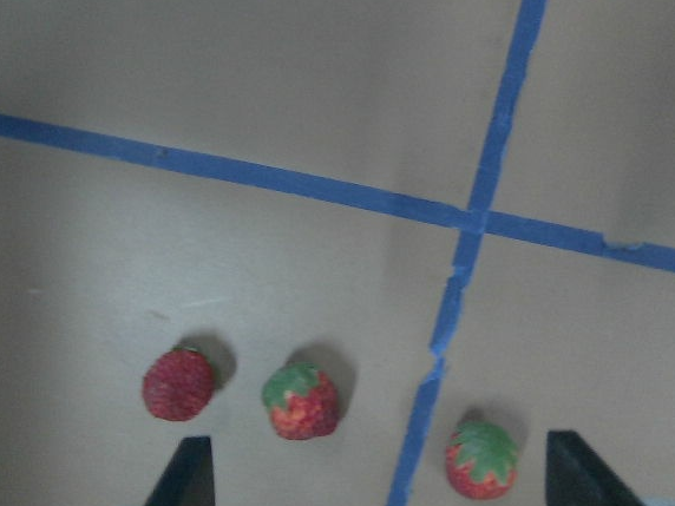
Point (590, 288) is less than 50 centimetres from camera, true? Yes or no?
yes

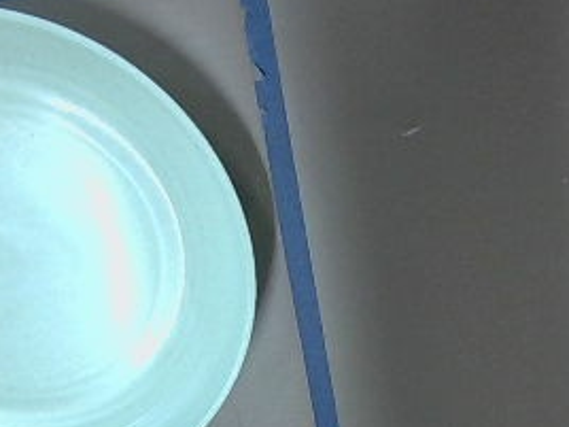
Point (300, 151) is less than 60 centimetres from camera, true? Yes or no?
yes

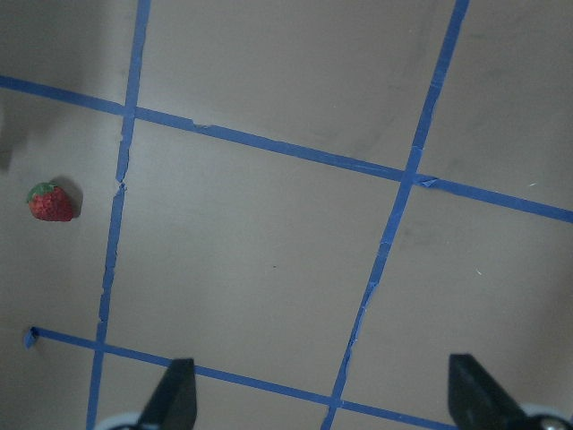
Point (245, 313) is less than 21 centimetres from camera, true? Yes or no?
no

